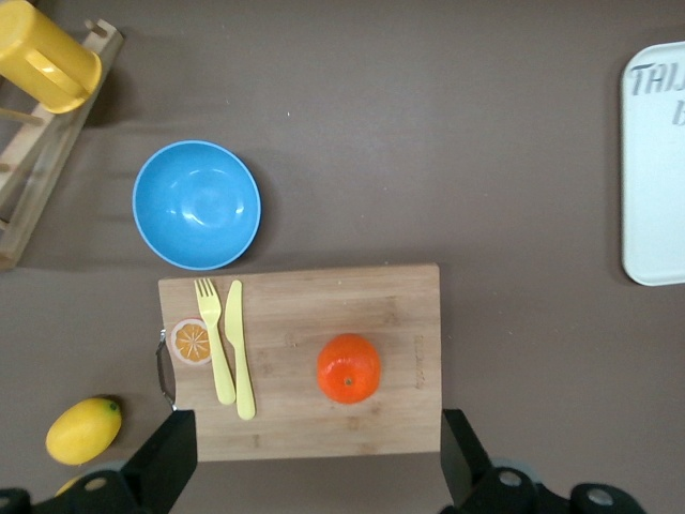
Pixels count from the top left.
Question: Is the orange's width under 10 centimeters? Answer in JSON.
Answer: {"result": true}

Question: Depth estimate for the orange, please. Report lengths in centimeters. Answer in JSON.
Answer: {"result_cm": 44.2}

